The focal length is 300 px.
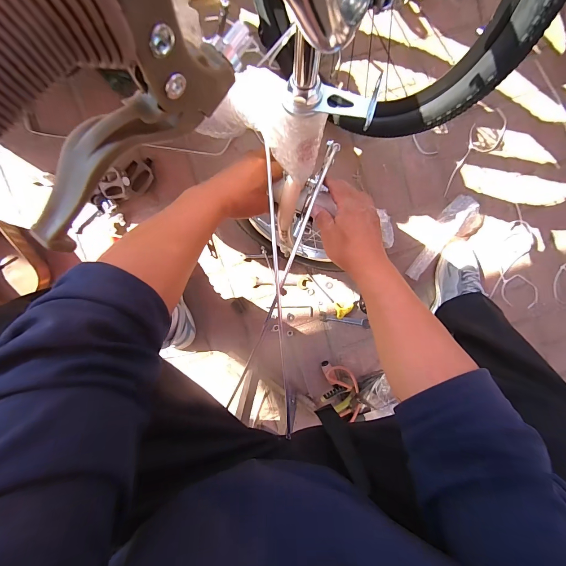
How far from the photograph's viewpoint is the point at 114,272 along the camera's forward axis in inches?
9.57

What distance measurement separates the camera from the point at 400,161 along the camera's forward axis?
772 mm

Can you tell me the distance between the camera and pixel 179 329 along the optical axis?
66.5 cm

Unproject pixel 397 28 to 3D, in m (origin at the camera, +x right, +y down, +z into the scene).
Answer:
(0.284, -0.630, 0.737)

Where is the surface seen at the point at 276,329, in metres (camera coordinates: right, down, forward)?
(-0.017, 0.120, 0.766)

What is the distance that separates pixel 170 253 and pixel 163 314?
62 mm

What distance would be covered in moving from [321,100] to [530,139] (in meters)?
0.826

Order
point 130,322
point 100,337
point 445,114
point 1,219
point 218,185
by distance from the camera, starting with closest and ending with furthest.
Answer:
point 100,337 → point 130,322 → point 218,185 → point 445,114 → point 1,219

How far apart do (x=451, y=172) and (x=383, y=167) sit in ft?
0.627

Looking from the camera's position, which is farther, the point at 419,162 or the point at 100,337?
the point at 419,162

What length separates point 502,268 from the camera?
0.831m

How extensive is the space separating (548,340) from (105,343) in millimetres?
1157

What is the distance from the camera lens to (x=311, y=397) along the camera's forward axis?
79.4 cm

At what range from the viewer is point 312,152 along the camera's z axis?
34.7 centimetres

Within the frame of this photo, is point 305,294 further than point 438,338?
Yes

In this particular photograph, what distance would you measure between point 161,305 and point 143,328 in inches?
1.23

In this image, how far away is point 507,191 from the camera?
81.5cm

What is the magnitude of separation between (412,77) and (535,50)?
1.186 ft

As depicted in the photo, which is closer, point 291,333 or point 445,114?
point 445,114

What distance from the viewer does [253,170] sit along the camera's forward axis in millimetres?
391

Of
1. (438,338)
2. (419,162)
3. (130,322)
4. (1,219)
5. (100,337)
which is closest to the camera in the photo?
(100,337)

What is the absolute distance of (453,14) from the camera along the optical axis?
29.27 inches

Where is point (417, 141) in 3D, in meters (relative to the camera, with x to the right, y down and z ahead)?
(0.350, -0.368, 0.772)
